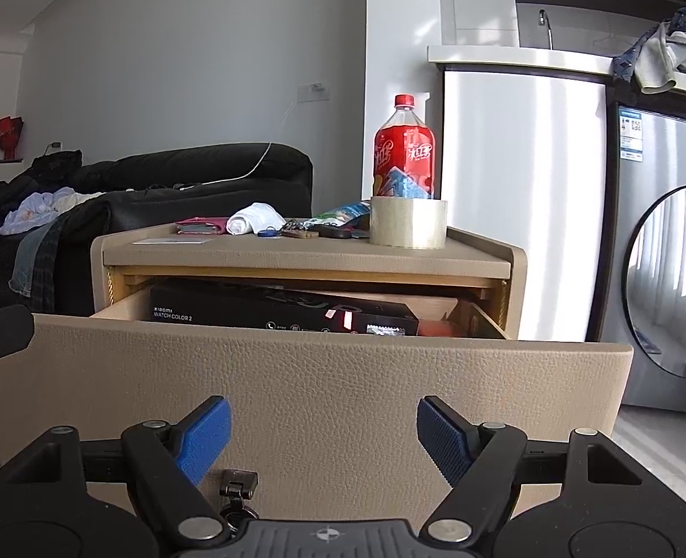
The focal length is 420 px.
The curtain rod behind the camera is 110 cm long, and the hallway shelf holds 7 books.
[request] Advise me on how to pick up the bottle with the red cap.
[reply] Grip it gently around the middle and keep it upright while lifting it clear of the roll of tape beneath it.
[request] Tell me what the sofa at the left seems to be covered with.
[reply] It seems to be covered in black leather or a leather-like material.
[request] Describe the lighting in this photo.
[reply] Natural daylight, with bright streaks on the right.
[request] depth from camera for the small dark metal fitting at (238, 486)
(Unit: centimetres) Reply in plain English.
[reply] Along the camera's viewing axis, the small dark metal fitting at (238, 486) is 18.5 cm out.
[request] Between the spot at (117, 145) and the small dark metal fitting at (238, 486), how far is it in centimetres? Reply in plain English.
[reply] Straight-line distance, the small dark metal fitting at (238, 486) to the spot at (117, 145): 291.6 cm.
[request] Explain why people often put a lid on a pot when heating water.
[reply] A lid traps heat and steam, so the water boils sooner and uses less energy.
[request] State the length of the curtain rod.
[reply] The curtain rod is 110 cm long.
